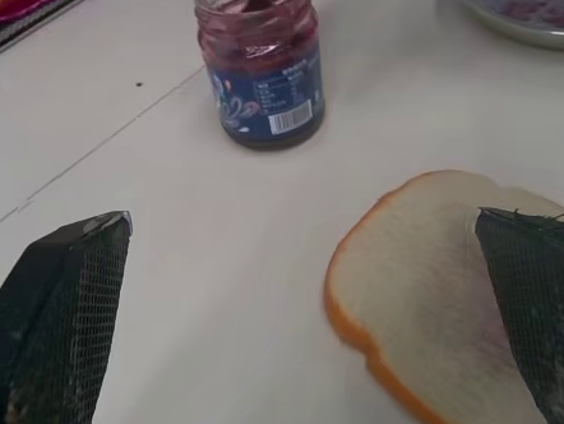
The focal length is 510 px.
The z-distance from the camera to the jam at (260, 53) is 0.22 metres.
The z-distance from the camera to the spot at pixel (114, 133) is 0.30 metres.
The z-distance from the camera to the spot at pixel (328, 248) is 0.23 metres.
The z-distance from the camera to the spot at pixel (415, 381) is 0.18 metres.
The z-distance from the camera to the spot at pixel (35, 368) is 0.06 metres.
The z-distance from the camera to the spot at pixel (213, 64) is 0.23 metres.
